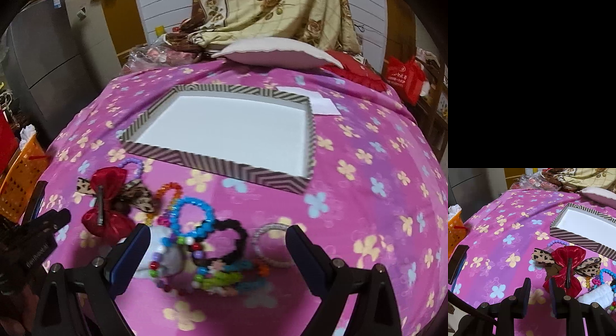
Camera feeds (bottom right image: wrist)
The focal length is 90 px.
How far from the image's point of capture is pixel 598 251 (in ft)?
0.692

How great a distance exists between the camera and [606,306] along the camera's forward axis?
0.104 m

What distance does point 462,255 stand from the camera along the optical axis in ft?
0.862

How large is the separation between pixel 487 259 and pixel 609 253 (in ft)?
1.141

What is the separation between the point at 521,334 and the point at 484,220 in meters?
0.487

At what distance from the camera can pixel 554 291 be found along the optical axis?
0.087 metres

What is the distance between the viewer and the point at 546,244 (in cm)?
26.1

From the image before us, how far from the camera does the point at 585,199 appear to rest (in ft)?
1.566

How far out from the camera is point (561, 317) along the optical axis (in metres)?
0.062

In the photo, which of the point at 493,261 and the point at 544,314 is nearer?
the point at 544,314

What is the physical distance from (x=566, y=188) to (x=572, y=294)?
0.920 metres

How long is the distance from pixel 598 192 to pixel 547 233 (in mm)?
458

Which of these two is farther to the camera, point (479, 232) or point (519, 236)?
point (479, 232)

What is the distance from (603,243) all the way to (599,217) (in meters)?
0.170

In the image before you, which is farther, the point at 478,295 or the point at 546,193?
the point at 546,193

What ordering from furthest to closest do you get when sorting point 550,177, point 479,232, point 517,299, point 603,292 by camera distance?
1. point 550,177
2. point 479,232
3. point 603,292
4. point 517,299

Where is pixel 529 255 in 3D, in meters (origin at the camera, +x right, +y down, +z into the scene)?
(-0.006, 0.009, 0.242)

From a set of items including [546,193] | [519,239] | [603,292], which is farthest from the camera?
[546,193]

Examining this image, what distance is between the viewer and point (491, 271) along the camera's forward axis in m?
0.224

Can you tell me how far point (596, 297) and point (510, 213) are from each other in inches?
17.75

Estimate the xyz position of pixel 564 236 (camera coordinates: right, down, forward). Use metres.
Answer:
(0.092, -0.044, 0.249)

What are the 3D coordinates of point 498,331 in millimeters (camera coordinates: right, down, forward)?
(-24, 50, 40)

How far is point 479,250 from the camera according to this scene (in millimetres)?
279
